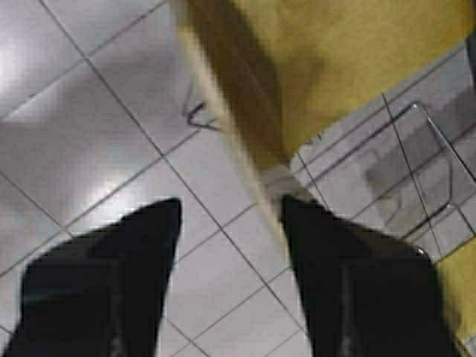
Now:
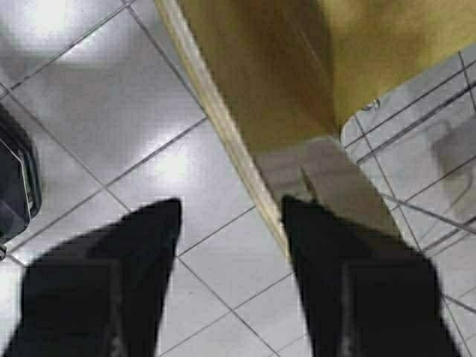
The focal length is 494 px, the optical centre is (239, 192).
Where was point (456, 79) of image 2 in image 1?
[380, 114]
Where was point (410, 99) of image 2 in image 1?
[343, 132]
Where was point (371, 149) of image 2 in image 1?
[312, 178]
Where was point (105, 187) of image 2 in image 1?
[63, 228]
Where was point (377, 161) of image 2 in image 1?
[318, 190]
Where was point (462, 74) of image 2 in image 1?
[385, 109]
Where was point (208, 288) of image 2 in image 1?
[167, 322]
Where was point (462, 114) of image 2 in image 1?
[388, 144]
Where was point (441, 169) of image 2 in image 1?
[374, 193]
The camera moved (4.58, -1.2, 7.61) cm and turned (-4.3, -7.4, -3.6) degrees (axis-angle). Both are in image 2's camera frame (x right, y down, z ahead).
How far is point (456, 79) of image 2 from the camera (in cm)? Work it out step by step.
In image 1: (380, 114)
Lens distortion: small
Without the rotation = (380, 114) rotated by (4.3, 7.4, 3.6) degrees = (461, 82)
Disparity in x = 461 - 456 = 5 px, too small to triangulate
Depth ≈ 111.7 cm
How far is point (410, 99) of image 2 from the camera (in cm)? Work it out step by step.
In image 1: (343, 132)
Lens distortion: small
Without the rotation = (343, 132) rotated by (4.3, 7.4, 3.6) degrees = (419, 100)
Disparity in x = 419 - 410 = 9 px, too small to triangulate
Depth ≈ 112.3 cm
